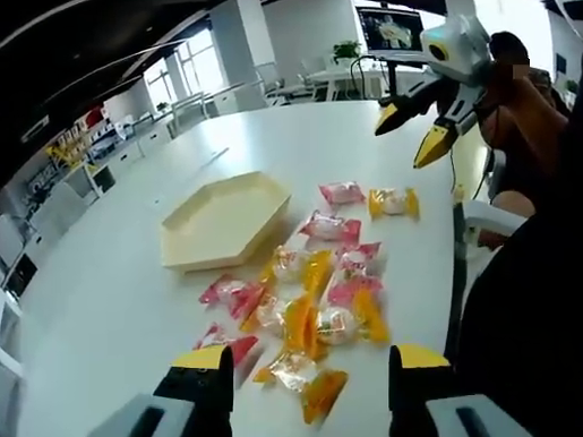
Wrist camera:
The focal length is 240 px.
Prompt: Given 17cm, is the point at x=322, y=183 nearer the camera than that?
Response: Nope

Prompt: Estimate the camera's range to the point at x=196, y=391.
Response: I'd say 6.2cm.

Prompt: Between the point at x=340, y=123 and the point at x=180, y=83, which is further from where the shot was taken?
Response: The point at x=180, y=83, I'd say.

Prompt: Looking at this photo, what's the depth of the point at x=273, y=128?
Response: 70.2cm from the camera.

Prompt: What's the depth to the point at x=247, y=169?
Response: Estimated at 49.9cm.

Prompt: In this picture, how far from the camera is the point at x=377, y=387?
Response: Close to 14.2cm.

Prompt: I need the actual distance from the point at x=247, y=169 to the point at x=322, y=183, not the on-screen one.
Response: Around 19.3cm.

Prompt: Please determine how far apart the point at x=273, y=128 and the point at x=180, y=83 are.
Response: Around 532.9cm, point to point.

